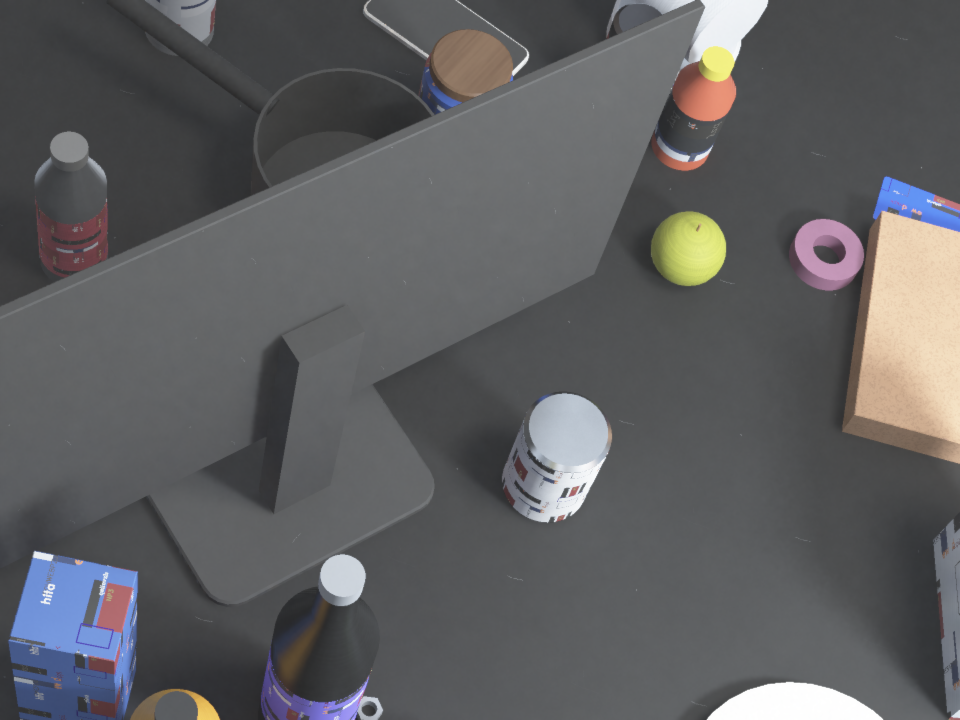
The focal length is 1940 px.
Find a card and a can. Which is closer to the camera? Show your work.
Card: at (917, 205), depth ~ 188.3 cm
Can: at (556, 456), depth ~ 156.7 cm
Compare the depths: 156.7 < 188.3
Answer: can
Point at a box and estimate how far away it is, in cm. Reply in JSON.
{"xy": [74, 640], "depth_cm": 132.6}
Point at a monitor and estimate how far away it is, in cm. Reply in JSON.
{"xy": [296, 316], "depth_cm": 137.6}
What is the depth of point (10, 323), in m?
1.150
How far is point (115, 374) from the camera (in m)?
1.287
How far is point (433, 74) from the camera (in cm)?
171.7
